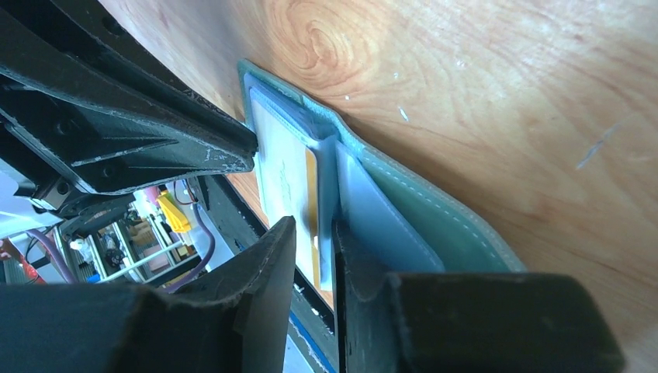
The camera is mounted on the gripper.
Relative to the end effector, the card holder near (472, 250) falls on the right.
